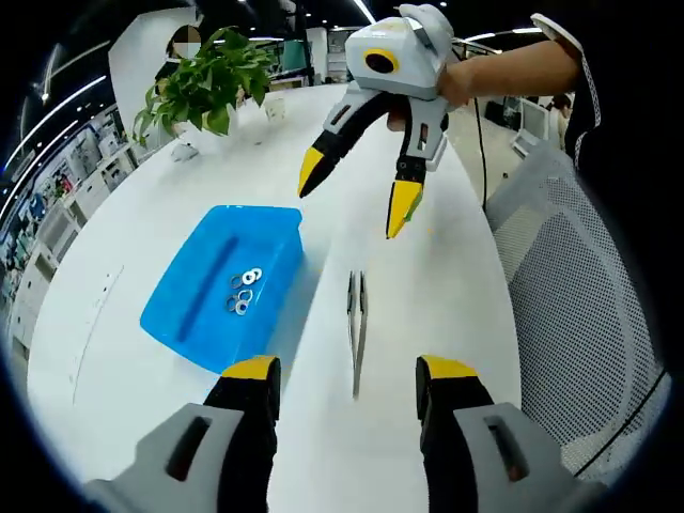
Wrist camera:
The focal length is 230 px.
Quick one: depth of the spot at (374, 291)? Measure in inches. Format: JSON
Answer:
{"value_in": 8.6}
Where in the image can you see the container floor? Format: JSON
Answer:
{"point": [188, 311]}
